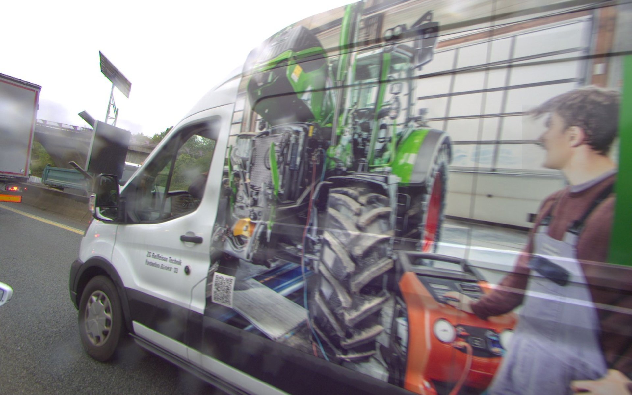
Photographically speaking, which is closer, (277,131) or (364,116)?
(364,116)

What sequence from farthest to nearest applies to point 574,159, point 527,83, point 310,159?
point 310,159 > point 527,83 > point 574,159

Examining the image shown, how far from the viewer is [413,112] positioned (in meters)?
1.35

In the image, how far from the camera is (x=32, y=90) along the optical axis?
32.5 feet

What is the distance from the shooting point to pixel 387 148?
1394mm

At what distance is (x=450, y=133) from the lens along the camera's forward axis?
1.45 m

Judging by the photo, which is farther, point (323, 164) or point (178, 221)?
point (178, 221)

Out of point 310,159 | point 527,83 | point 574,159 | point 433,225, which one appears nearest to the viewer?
point 574,159

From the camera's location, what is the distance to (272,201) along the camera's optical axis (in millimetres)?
1913

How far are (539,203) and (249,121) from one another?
163cm

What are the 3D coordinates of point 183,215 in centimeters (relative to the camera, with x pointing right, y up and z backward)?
(-96, -6, -232)

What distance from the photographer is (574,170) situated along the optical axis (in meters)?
1.06

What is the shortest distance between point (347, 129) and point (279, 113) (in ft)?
1.56

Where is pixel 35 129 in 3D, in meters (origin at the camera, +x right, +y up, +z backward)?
(-8.79, 2.30, -10.11)

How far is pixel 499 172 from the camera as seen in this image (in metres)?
1.17

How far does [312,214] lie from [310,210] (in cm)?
6

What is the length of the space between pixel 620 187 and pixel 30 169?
520 inches

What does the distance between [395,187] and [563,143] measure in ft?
2.00

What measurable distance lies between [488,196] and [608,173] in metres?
0.35

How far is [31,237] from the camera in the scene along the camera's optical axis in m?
7.18

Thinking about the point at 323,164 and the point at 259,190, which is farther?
the point at 259,190

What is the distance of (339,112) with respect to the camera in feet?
5.21

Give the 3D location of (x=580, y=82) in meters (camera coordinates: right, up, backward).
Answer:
(0.92, 0.42, -1.14)
